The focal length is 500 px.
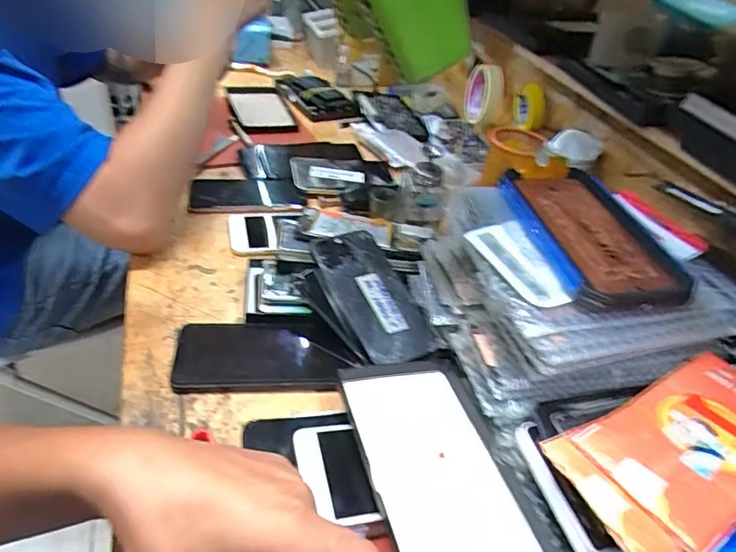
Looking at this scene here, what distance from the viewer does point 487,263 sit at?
39.8 cm

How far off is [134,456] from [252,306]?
0.936 ft

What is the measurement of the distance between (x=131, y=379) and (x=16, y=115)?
0.259m

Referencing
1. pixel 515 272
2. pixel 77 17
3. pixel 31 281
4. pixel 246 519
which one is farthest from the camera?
pixel 77 17

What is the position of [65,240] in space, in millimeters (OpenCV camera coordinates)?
(-401, -47, 657)

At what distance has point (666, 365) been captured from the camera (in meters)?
0.400

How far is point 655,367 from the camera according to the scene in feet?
1.310

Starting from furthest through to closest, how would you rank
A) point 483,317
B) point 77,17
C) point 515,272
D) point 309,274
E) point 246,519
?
point 77,17 > point 309,274 > point 483,317 > point 515,272 > point 246,519

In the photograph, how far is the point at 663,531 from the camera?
0.934 ft

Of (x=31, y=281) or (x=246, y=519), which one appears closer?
(x=246, y=519)

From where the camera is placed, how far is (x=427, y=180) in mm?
590

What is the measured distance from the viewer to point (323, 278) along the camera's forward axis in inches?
19.54

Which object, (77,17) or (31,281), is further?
(77,17)

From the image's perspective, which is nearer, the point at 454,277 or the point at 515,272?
the point at 515,272

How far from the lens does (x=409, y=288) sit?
526 millimetres

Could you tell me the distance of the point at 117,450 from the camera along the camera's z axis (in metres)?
0.250

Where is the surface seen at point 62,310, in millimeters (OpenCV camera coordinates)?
(-433, 49, 703)

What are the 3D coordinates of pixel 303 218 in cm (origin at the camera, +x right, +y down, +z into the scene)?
(-7.6, -6.8, 58.5)

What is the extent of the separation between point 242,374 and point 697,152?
43.9 centimetres

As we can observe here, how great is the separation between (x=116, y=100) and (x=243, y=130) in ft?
4.661

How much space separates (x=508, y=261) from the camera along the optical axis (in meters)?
0.388

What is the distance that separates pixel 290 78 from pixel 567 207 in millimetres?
662

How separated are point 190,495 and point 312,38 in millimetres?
964
